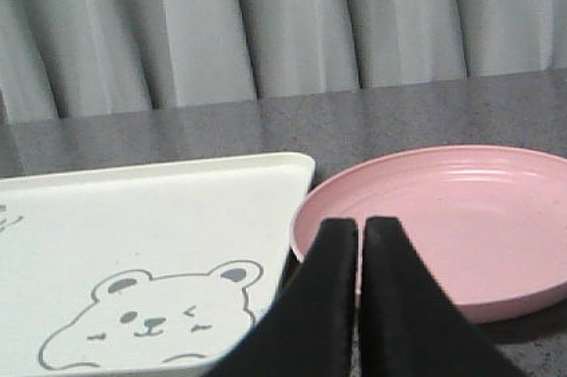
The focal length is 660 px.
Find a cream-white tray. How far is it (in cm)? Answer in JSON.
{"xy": [111, 276], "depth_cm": 42.1}
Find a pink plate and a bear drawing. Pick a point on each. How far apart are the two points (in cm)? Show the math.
Pink plate: pixel (512, 227), depth ≈ 41.4 cm
Bear drawing: pixel (143, 321), depth ≈ 36.9 cm
Gap in the image plane ≈ 21.9 cm
Depth gap = 41.4 - 36.9 = 4.5 cm
Total distance = √(gap in the image plane² + depth gap²) = √(21.9² + 4.5²) = 22.4 cm
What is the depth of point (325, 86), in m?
0.805
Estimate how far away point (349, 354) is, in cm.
8.1
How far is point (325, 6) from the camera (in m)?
0.771
